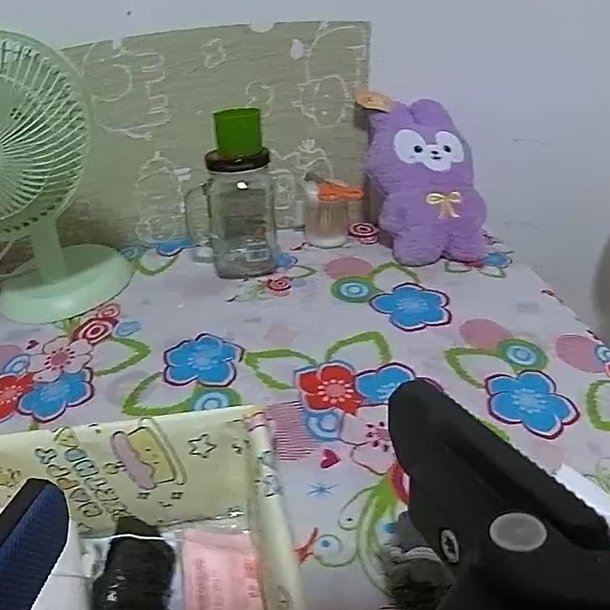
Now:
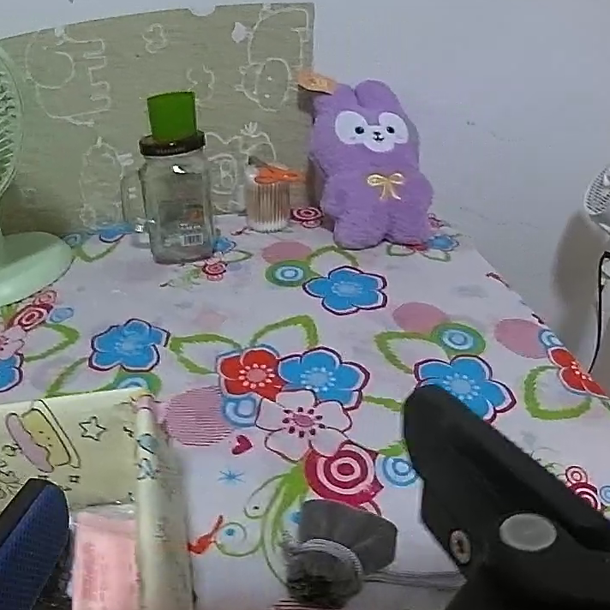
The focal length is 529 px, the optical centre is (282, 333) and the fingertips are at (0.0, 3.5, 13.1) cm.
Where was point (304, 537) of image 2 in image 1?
[406, 546]
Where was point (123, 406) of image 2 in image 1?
[234, 424]
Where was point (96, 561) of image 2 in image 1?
[208, 577]
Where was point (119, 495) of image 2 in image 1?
[219, 510]
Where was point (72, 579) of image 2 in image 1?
[177, 594]
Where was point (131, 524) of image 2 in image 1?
[242, 539]
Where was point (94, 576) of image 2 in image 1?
[208, 591]
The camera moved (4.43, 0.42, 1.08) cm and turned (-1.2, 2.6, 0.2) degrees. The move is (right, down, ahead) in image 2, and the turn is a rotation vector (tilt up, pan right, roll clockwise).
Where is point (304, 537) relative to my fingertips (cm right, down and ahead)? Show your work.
In image 1: (406, 546)
Lens distortion: too large to triangulate
Depth ≈ 26.1 cm
Right of the camera ≈ 1.1 cm
Down from the camera ≈ 10.6 cm
From the fingertips = (right, down, depth) - fingertips = (1.1, 10.6, 26.1) - (0.0, 3.5, 13.1) = (1.1, 7.1, 13.0) cm
Between the fingers? no
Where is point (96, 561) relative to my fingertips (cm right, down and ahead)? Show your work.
In image 1: (208, 577)
Lens distortion: too large to triangulate
Depth ≈ 23.4 cm
Right of the camera ≈ -9.3 cm
Down from the camera ≈ 11.3 cm
From the fingertips = (right, down, depth) - fingertips = (-9.3, 11.3, 23.4) - (0.0, 3.5, 13.1) = (-9.3, 7.8, 10.3) cm
Between the fingers? no
